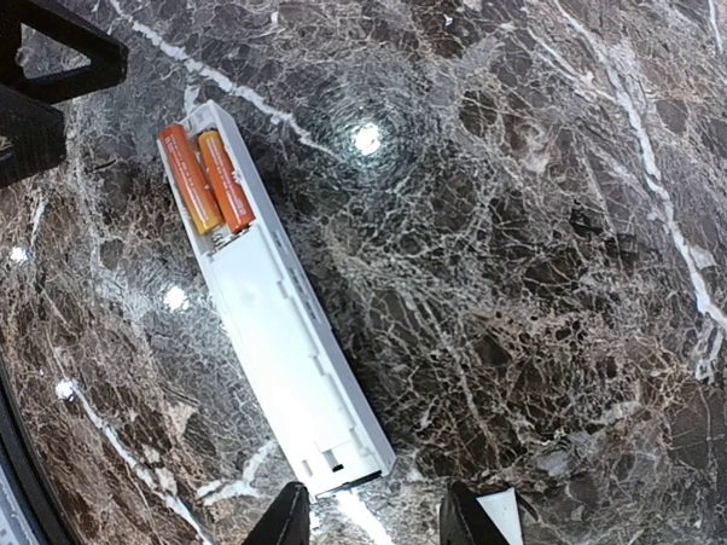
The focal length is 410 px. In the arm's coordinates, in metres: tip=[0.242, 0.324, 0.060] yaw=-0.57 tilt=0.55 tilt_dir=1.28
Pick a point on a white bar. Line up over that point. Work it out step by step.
White bar: at (331, 438)
Spot straight below the gripper: (393, 461)
Offset right in the picture ≈ -0.019 m
Offset up in the picture ≈ 0.009 m
Picture right, in the arm's axes = (cos(yaw), sin(yaw)) = (cos(-0.57), sin(-0.57)) = (0.842, -0.540)
Picture up, in the arm's axes = (-sin(yaw), cos(yaw)) = (0.540, 0.842)
Move = offset right × picture right + offset up × picture up = -0.019 × (0.842, -0.540) + 0.009 × (0.540, 0.842) = (-0.011, 0.018) m
New position = tip + move = (0.242, 0.324) + (-0.011, 0.018) = (0.231, 0.342) m
Length of the move = √((-0.011)² + 0.018²) = 0.021 m
Lined up before the move (within 0.02 m)? 0.021 ≥ 0.02, so no
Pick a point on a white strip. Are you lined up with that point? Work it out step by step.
White strip: at (175, 53)
Spot straight below the gripper: (393, 461)
Offset right in the picture ≈ -0.114 m
Offset up in the picture ≈ 0.181 m
Picture right, in the arm's axes = (cos(yaw), sin(yaw)) = (cos(-0.57), sin(-0.57)) = (0.842, -0.540)
Picture up, in the arm's axes = (-sin(yaw), cos(yaw)) = (0.540, 0.842)
Move = offset right × picture right + offset up × picture up = -0.114 × (0.842, -0.540) + 0.181 × (0.540, 0.842) = (0.002, 0.214) m
New position = tip + move = (0.242, 0.324) + (0.002, 0.214) = (0.244, 0.538) m
Length of the move = √(0.002² + 0.214²) = 0.214 m
Lined up (within 0.02 m)? 0.214 ≥ 0.02, so no
